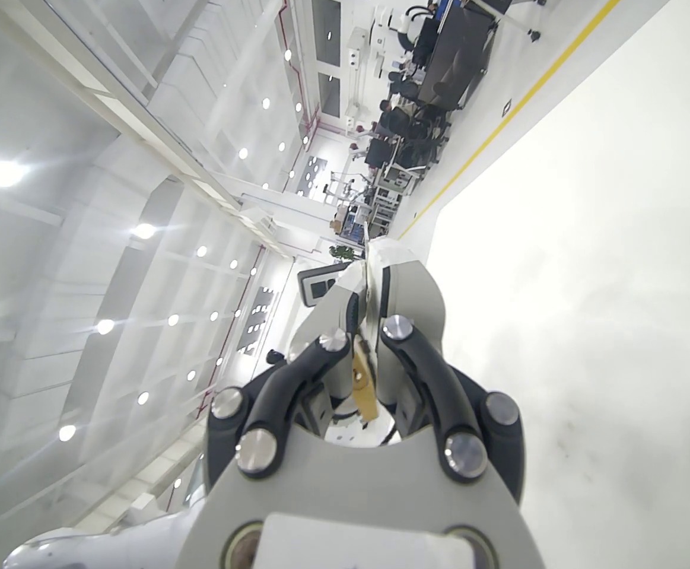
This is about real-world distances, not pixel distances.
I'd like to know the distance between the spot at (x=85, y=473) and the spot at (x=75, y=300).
8.1 feet

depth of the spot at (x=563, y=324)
0.8 feet

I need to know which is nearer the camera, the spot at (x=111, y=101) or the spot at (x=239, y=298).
the spot at (x=111, y=101)

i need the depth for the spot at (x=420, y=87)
12.1 feet

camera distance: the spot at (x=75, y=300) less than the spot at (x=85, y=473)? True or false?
true

